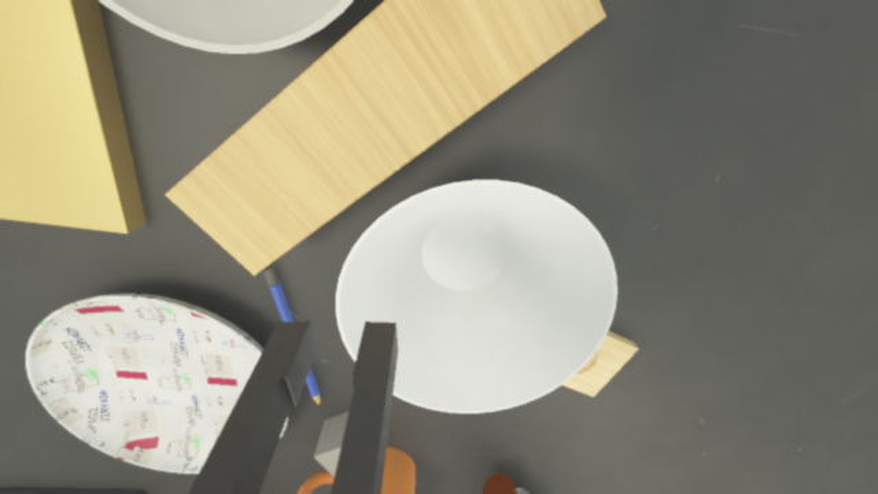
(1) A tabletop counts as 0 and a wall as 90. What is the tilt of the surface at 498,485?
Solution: approx. 90°
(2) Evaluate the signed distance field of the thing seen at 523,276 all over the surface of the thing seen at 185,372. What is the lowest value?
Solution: approx. 10.0cm
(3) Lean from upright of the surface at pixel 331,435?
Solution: approx. 0°
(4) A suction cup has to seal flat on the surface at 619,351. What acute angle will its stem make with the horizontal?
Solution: approx. 90°
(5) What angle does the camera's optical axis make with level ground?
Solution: approx. 64°
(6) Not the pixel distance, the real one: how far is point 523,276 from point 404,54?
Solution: approx. 15.3cm
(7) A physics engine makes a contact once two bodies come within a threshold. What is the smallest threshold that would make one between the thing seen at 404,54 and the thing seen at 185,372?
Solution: approx. 6.9cm
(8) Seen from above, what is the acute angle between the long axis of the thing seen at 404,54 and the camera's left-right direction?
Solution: approx. 35°
